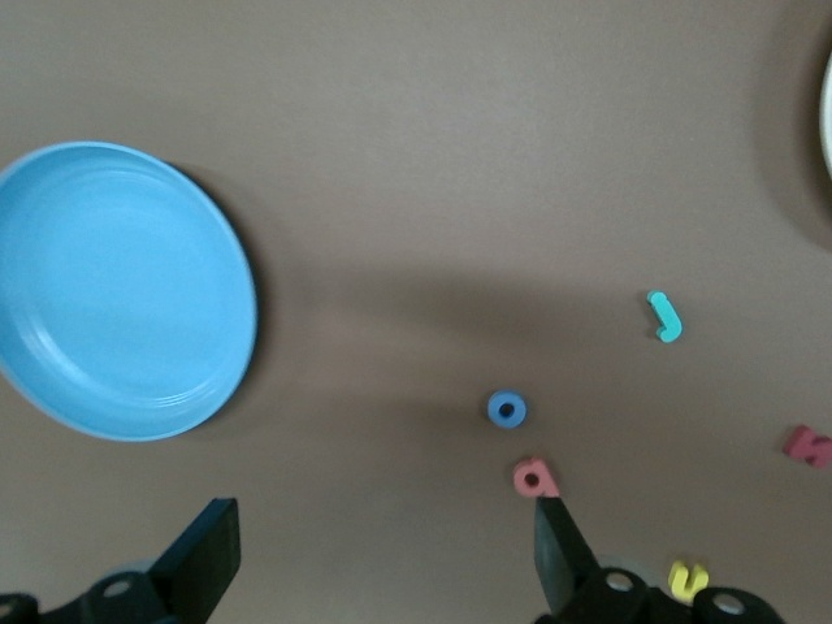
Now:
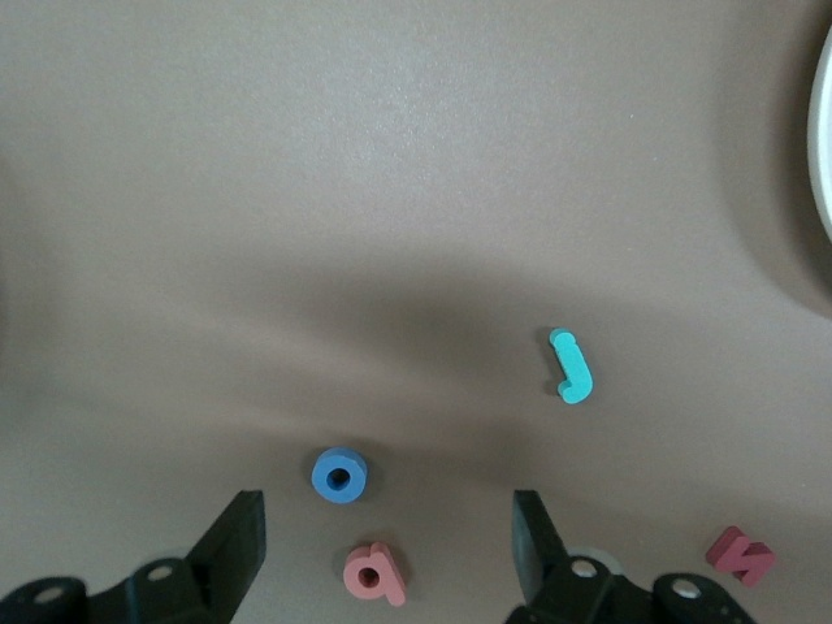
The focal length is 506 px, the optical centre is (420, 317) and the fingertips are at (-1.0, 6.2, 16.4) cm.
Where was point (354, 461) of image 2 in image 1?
[516, 397]
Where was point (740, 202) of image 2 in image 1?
[778, 187]
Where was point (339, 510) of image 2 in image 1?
[507, 433]
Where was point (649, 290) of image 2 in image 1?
[717, 256]
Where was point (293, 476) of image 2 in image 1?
[473, 412]
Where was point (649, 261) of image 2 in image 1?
[714, 237]
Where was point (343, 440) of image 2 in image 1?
[507, 383]
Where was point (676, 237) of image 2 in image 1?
[733, 217]
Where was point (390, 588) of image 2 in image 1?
[548, 486]
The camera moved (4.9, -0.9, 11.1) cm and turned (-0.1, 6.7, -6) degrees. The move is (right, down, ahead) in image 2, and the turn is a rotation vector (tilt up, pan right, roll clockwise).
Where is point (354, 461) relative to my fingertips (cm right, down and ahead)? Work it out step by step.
Same point in image 1: (516, 397)
Lens distortion: small
Without the rotation = (516, 397) rotated by (0.1, -6.7, 6) degrees = (447, 401)
Parallax in x = 447 − 354 = 93 px
Pixels from centre = 447 − 420 = 27 px
Depth = (focal length × move right − pixels from centre × move ahead) / parallax = (506 × 4.9 − 27 × 11.1) / 93 = (2479.4 − 299.7) / 93 = 2179.7 / 93 = 23.4 cm
Right of the camera = (x − centre x) × depth / focal length = (354 − 420) × 23.4 / 506 = -3.1 cm
Down from the camera = (y − centre y) × depth / focal length = (461 − 317) × 23.4 / 506 = 6.7 cm
From the fingertips = (right, down, depth) − fingertips = (-3.1, 6.7, 23.4) − (-1.0, 6.2, 16.4) = (-2.1, 0.5, 7.0) cm
Between the fingers? no
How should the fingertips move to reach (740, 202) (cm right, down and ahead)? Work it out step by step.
Same point in image 1: (778, 187)
Lens distortion: small
Without the rotation = (778, 187) rotated by (0.1, -6.7, 6) degrees = (706, 228)
Parallax in x = 706 − 740 = -34 px
Pixels from centre = 706 − 420 = 286 px
Depth = (focal length × move right − pixels from centre × move ahead) / parallax = (506 × 4.9 − 286 × 11.1) / (-34) = (2479.4 − 3174.6) / (-34) = -695.2 / (-34) = 20.4 cm
Right of the camera ≈ 13.1 cm
Down from the camera ≈ -4.7 cm
From the fingertips = (right, down, depth) − fingertips = (13.1, -4.7, 20.4) − (-1.0, 6.2, 16.4) = (14.1, -10.9, 4.0) cm
Between the fingers? no
